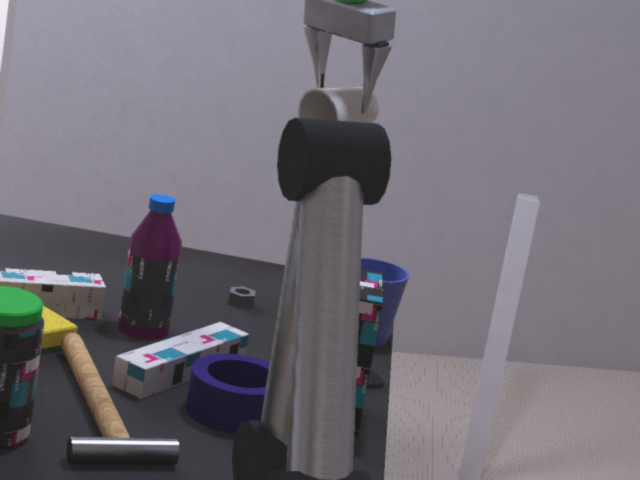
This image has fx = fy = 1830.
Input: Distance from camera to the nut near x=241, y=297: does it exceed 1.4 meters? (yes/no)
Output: Yes
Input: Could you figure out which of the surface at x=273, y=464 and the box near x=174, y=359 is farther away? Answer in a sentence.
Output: The box near x=174, y=359 is deeper.
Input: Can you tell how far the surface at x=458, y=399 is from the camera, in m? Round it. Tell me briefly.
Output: Roughly 4.6 meters.
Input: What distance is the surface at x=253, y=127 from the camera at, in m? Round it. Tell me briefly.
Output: Roughly 4.6 meters from the viewpoint.
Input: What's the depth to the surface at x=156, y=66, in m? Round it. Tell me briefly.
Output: 4.5 meters or so.
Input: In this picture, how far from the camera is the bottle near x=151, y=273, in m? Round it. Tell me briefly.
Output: Estimated at 2.1 meters.
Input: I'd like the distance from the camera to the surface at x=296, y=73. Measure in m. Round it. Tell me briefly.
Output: 4.6 meters, roughly.
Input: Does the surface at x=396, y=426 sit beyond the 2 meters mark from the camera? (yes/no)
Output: Yes
